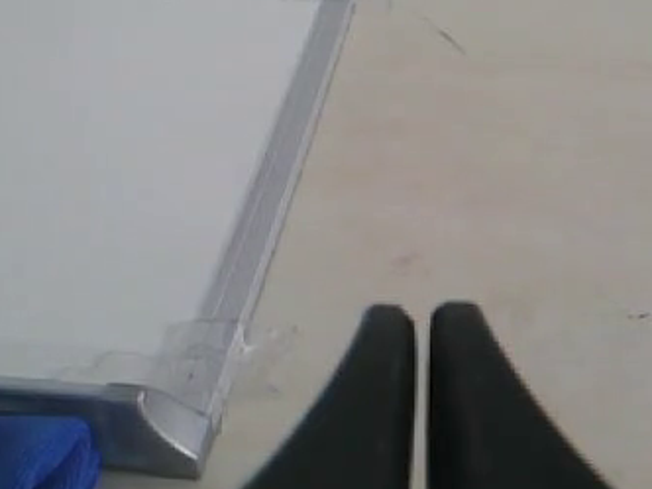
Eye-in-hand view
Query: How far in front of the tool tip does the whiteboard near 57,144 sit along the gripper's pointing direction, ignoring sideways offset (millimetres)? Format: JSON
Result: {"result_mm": 295}
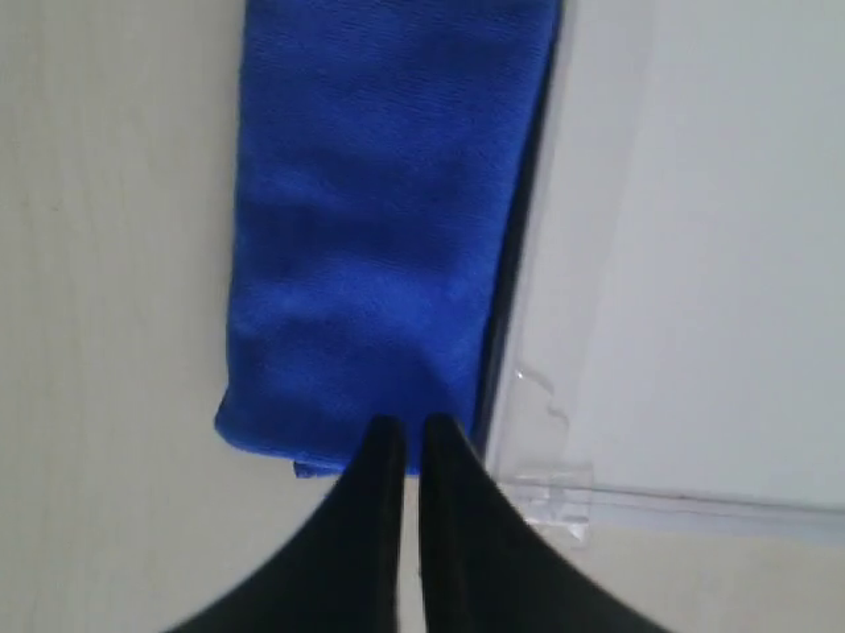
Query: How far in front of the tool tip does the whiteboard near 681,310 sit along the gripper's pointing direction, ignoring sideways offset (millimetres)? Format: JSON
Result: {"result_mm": 116}
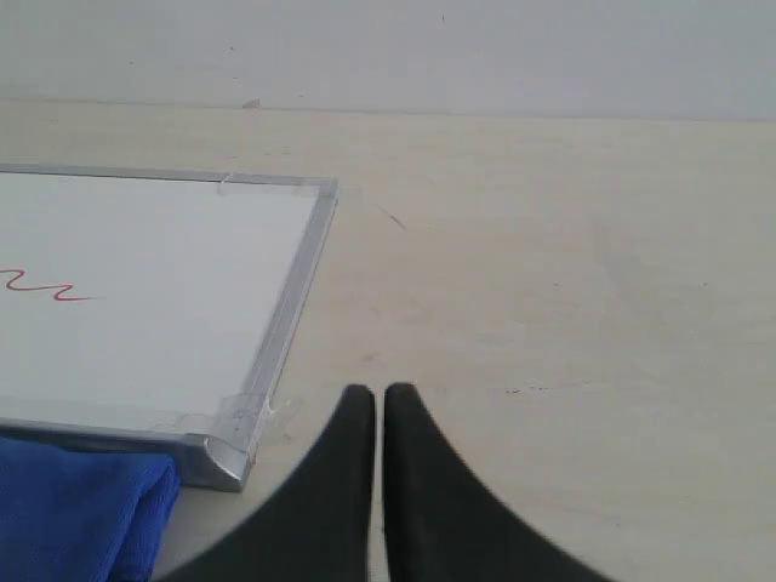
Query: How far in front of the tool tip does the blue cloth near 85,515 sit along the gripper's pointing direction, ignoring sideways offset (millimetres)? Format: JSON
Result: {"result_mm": 103}
